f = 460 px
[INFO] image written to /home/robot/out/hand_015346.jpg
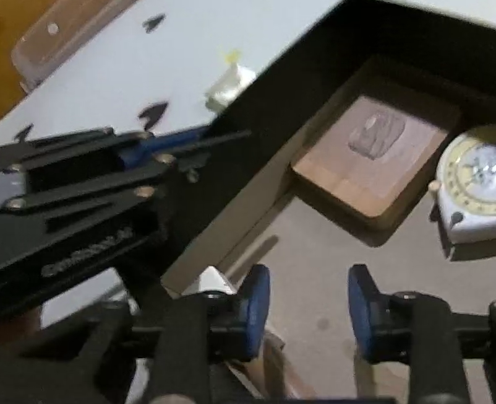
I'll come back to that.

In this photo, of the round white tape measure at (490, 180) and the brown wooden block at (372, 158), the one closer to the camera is the round white tape measure.
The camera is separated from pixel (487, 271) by 17.6 cm.
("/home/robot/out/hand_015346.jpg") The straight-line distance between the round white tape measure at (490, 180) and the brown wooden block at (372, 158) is 5.9 cm.
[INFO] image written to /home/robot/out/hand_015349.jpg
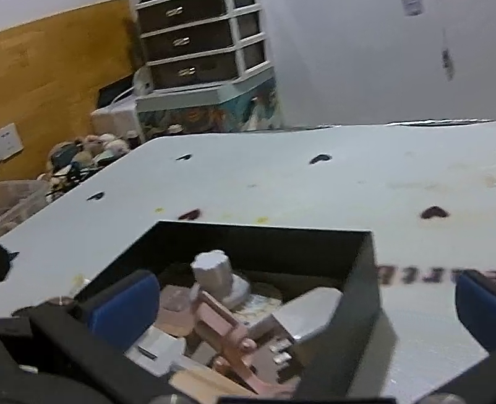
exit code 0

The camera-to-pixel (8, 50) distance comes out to 119.3 cm.
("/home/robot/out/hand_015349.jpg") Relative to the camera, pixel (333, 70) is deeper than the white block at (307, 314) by 101.9 cm.
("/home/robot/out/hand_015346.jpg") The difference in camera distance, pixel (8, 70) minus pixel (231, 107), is 78.8 cm.
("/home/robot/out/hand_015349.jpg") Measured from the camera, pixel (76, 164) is 119.9 cm away.
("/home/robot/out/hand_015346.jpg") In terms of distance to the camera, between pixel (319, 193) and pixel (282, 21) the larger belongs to pixel (282, 21).
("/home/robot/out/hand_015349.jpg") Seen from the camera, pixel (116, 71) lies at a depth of 156.5 cm.
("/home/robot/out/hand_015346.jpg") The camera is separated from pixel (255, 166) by 23.1 cm.
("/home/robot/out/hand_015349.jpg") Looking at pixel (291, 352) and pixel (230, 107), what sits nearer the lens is pixel (291, 352).
